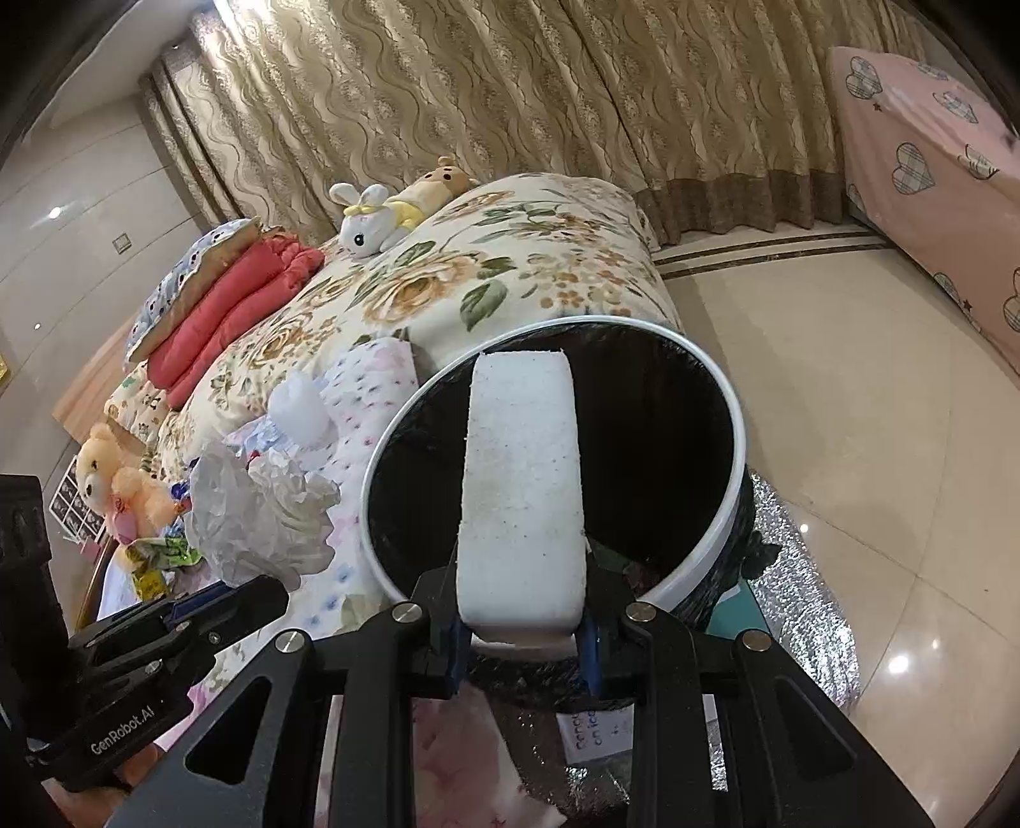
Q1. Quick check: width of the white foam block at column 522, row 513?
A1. 28 millimetres

